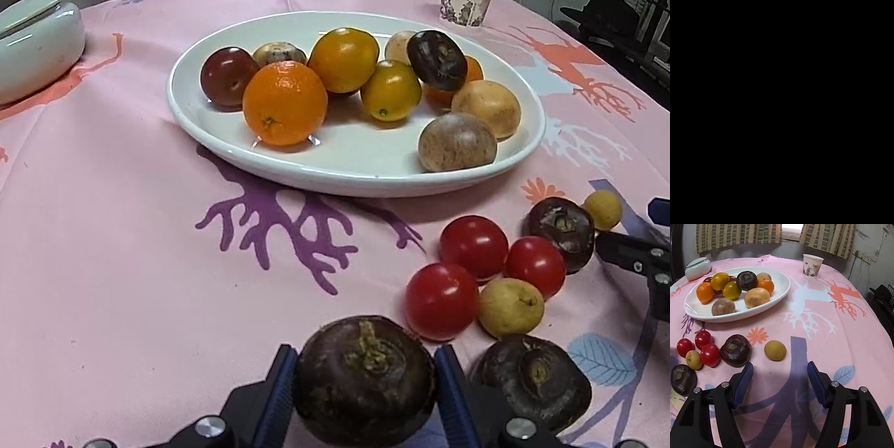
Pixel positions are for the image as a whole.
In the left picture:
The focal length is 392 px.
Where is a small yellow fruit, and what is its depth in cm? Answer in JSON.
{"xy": [512, 305], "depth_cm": 14.3}
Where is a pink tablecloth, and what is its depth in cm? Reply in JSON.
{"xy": [111, 295], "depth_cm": 14.6}
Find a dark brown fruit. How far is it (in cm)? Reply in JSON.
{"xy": [364, 382], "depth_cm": 9.9}
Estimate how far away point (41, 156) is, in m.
0.19
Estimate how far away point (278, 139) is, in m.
0.20
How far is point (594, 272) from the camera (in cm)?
18.8
